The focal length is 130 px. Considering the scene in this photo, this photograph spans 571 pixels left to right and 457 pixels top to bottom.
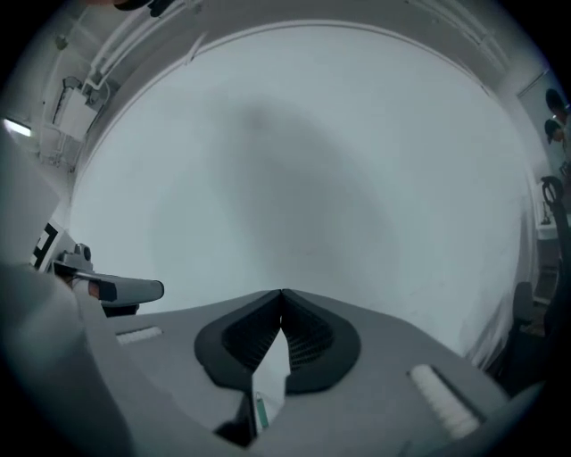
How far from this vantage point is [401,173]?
8.04 inches

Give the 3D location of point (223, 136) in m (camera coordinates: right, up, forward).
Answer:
(-0.138, 0.203, 0.255)

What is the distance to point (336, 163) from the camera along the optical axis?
221 millimetres

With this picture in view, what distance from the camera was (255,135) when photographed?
24.4 cm

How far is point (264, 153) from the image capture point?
9.37 inches

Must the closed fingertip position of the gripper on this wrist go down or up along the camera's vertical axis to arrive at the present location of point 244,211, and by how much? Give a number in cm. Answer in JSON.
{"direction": "up", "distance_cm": 8.1}

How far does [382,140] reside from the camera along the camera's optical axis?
8.35 inches

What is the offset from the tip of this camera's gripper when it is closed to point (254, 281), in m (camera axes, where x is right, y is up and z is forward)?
(-0.046, -0.044, 0.117)

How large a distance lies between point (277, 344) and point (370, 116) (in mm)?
518

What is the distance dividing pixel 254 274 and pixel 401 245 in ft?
0.878

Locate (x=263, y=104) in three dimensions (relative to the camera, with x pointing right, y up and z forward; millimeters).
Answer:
(-50, 282, 248)

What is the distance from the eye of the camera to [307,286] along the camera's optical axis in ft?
0.698

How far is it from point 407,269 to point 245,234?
11.97 inches

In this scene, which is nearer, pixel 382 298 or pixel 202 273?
pixel 382 298

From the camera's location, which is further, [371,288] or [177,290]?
[177,290]

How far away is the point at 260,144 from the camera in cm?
24.1

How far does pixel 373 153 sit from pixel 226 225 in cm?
31.1

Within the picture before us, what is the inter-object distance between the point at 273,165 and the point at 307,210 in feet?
0.340

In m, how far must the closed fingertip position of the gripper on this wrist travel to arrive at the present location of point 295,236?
0.122

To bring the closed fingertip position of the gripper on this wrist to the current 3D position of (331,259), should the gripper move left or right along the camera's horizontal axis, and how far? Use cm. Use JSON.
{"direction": "right", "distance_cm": 8.3}

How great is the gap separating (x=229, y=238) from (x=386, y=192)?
29.8 centimetres

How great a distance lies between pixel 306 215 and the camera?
0.726 feet

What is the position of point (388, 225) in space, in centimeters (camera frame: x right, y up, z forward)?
(18.1, 0.2, 20.3)

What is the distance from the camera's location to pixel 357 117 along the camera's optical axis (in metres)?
0.221

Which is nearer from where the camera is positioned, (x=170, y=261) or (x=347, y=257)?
(x=347, y=257)
